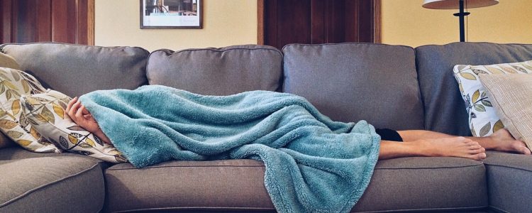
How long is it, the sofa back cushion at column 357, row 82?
60 centimeters

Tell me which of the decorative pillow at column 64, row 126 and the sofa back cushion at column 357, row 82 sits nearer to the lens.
the decorative pillow

